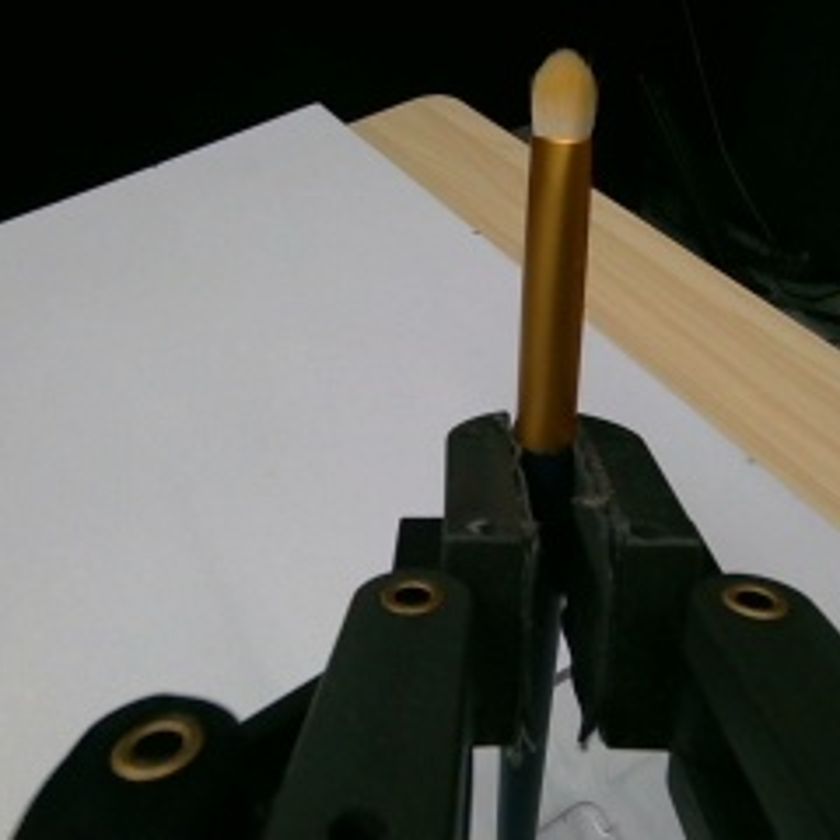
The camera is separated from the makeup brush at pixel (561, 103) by 8.3 cm.
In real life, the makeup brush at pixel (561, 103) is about 4.6 cm long.
